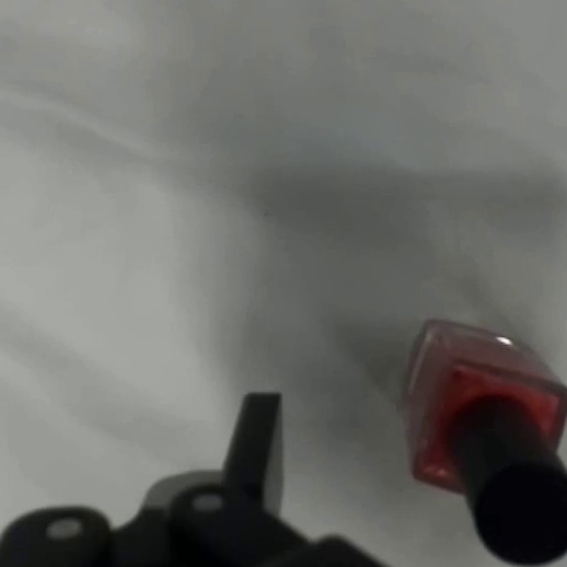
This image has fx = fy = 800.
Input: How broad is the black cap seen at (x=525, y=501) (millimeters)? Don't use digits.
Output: Sixteen millimetres
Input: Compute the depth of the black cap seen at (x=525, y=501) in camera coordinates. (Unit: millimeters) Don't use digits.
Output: One hundred twenty-five millimetres
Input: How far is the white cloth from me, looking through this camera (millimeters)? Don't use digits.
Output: One hundred ninety-two millimetres
